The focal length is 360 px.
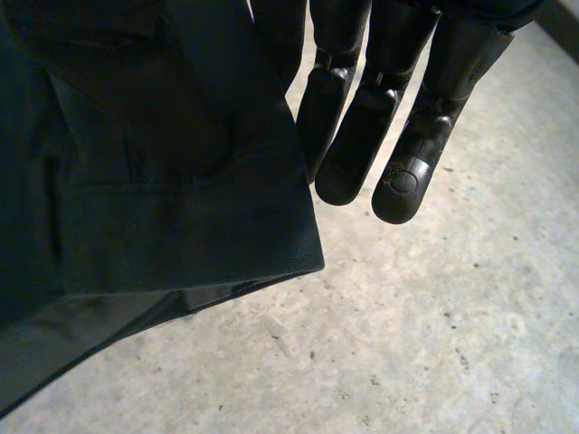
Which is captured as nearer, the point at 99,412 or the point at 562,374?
the point at 99,412

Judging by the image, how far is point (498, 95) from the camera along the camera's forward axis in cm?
90.9

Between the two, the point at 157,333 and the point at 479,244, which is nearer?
the point at 157,333

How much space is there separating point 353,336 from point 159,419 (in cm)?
30.4

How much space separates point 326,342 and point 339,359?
0.03 metres

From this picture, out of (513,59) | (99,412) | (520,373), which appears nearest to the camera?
(99,412)

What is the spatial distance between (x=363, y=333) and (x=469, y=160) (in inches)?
18.69

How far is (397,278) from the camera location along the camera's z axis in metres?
0.64

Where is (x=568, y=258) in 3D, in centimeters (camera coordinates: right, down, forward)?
(60.7, 9.5, 75.9)

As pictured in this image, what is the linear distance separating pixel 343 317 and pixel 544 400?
1.280 ft

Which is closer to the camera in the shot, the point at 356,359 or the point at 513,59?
the point at 356,359

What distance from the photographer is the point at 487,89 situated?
0.91 m

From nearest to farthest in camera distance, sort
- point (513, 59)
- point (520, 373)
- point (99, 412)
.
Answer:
point (99, 412)
point (520, 373)
point (513, 59)

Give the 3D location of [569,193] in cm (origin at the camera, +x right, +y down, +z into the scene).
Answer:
(67.3, -5.0, 83.8)

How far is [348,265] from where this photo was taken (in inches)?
24.48

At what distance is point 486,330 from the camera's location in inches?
25.24

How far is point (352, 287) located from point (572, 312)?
0.47 meters

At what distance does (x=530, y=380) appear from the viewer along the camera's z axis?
0.62 meters

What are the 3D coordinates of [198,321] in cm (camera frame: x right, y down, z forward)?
(-12.9, 15.8, 52.3)

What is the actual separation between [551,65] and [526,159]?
398 mm

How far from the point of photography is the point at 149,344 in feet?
1.63

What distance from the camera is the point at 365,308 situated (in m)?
0.60

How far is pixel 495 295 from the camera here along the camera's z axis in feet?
2.22
